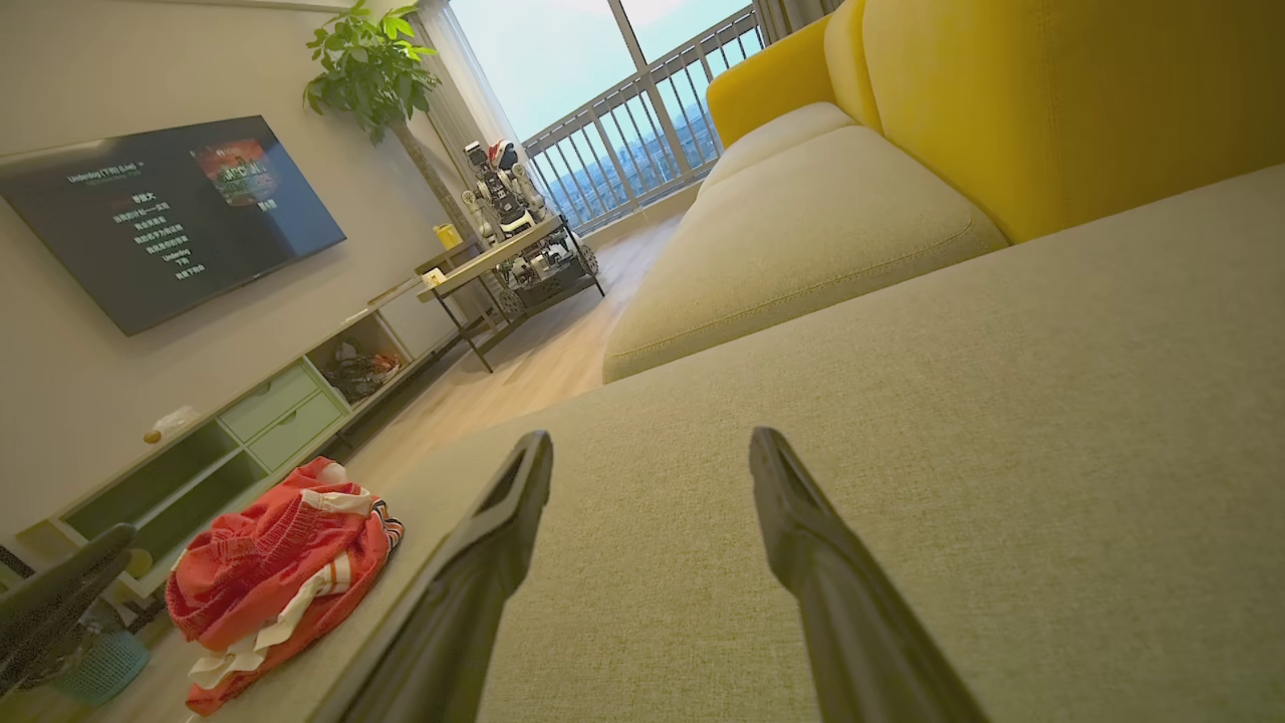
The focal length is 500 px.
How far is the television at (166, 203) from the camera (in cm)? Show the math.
Actual size ≈ 79.1 cm
Endpoints: (135, 134), (210, 299)
Apparent size = √((210 - 135)² + (299 - 134)²) = 181 px
Distance = focal length × actual size / apparent size = 500 × 79.1 / 181 = 218.5 cm
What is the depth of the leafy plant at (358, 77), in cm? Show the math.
Actual size ≈ 78.0 cm
Endpoints: (310, 108), (413, 43)
Apparent size = √((413 - 310)² + (108 - 43)²) = 122 px
Distance = focal length × actual size / apparent size = 500 × 78.0 / 122 = 319.7 cm
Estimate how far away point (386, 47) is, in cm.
300.9
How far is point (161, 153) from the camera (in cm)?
212.4
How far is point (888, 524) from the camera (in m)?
0.232
